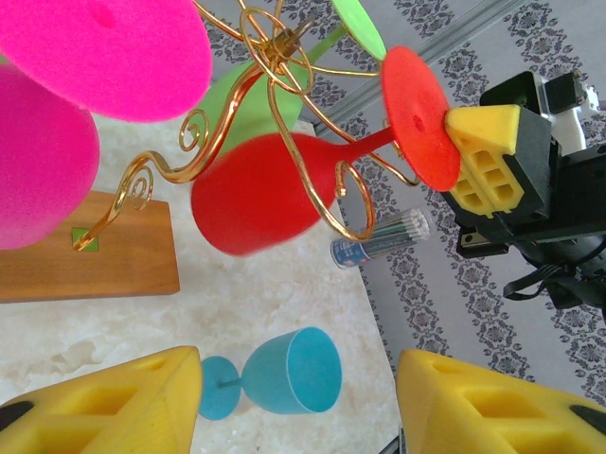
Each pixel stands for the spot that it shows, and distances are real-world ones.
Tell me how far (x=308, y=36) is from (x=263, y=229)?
0.57m

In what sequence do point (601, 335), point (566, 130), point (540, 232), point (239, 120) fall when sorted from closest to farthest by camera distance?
1. point (540, 232)
2. point (566, 130)
3. point (239, 120)
4. point (601, 335)

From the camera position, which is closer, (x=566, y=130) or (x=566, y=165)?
(x=566, y=165)

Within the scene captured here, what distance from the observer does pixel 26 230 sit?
0.648ft

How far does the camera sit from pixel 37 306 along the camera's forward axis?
13.98 inches

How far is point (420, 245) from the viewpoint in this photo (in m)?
0.82

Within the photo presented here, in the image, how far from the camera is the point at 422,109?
18.8 centimetres

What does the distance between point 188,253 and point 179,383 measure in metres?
0.45

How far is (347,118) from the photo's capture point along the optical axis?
36.97 inches

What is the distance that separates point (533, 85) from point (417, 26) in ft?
1.88

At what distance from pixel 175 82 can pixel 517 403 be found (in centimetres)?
12.6

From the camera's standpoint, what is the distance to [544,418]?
0.197 ft

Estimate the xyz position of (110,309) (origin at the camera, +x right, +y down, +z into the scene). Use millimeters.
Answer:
(-204, 87, 405)

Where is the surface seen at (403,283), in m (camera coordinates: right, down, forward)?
(0.241, 0.120, 0.839)

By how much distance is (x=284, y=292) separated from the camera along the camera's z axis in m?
0.62

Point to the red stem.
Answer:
(364, 144)

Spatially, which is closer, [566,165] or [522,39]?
[566,165]

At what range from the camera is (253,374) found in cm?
37.7
